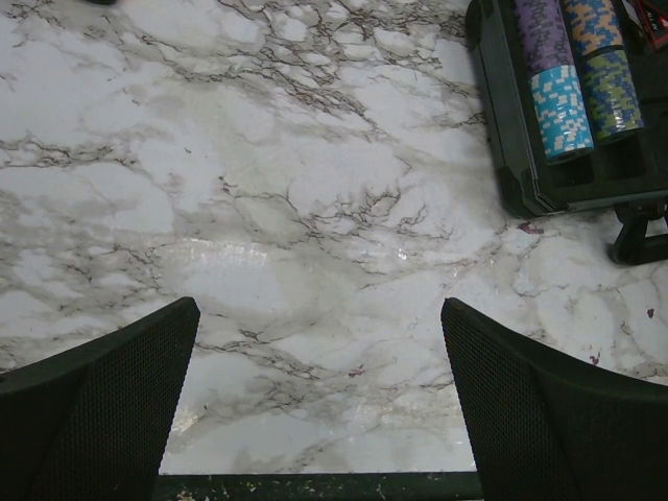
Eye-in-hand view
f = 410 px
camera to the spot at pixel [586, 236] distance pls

about 0.382 m

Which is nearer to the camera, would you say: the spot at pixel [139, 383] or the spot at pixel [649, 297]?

the spot at pixel [139, 383]

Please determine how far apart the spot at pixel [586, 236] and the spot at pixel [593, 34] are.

about 0.172 m

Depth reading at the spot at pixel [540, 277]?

about 0.367 m

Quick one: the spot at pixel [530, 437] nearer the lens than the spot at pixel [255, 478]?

yes

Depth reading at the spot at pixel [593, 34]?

about 0.331 m

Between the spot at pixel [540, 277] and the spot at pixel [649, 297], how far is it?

about 0.121 m

